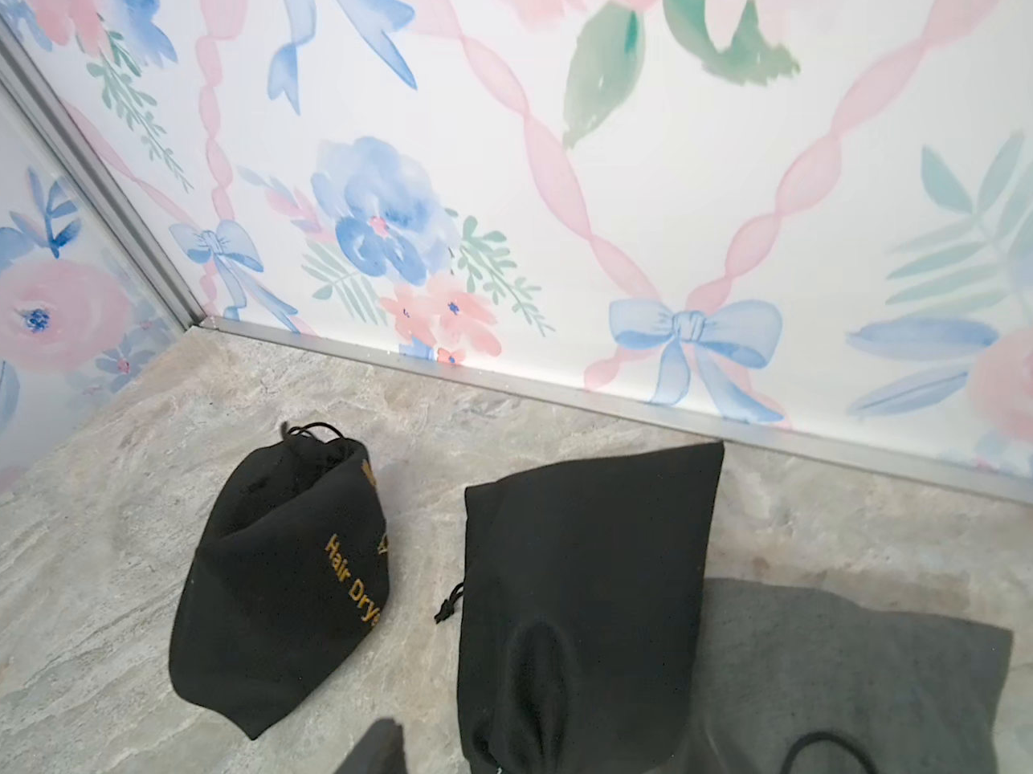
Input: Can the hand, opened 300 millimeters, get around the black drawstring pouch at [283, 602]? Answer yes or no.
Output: yes
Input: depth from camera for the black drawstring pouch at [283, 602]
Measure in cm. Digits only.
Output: 33.4
